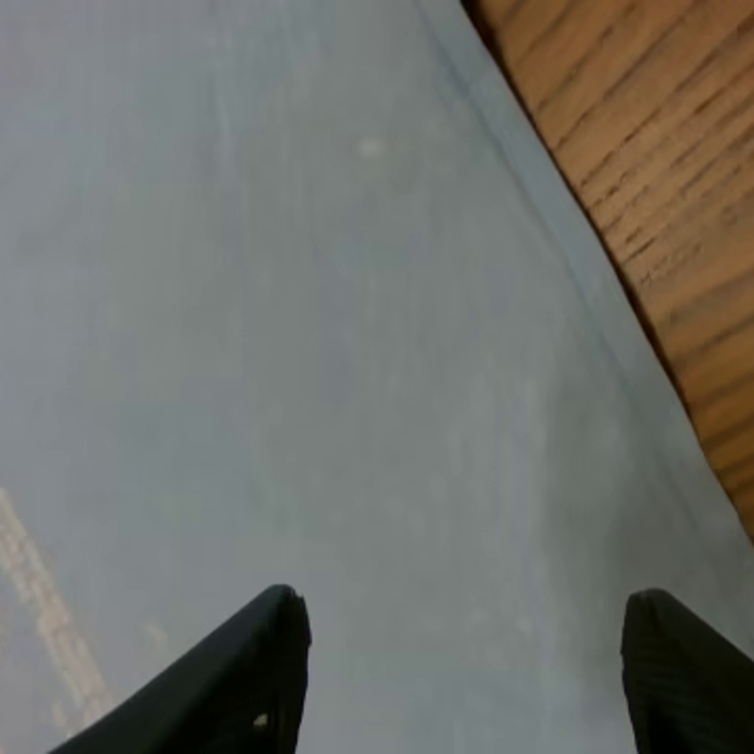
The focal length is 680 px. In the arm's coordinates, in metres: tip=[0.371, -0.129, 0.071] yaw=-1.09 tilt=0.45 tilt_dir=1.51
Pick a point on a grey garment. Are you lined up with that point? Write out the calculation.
Grey garment: pixel (225, 352)
Spot straight below the gripper: (586, 460)
Error right in the picture ≈ -0.113 m
Error up in the picture ≈ 0.017 m
Picture right, in the arm's axes = (cos(yaw), sin(yaw)) = (cos(-1.09), sin(-1.09)) = (0.462, -0.887)
Picture up, in the arm's axes = (-sin(yaw), cos(yaw)) = (0.887, 0.462)
Move = error right * picture right + error up * picture up = -0.113 * (0.462, -0.887) + 0.017 * (0.887, 0.462) = (-0.037, 0.108) m
New position = tip + move = (0.371, -0.129) + (-0.037, 0.108) = (0.334, -0.021) m
Length of the move = sqrt((-0.037)^2 + 0.108^2) = 0.114 m
Lined up (within 0.02 m)? 0.114 >= 0.02, so no
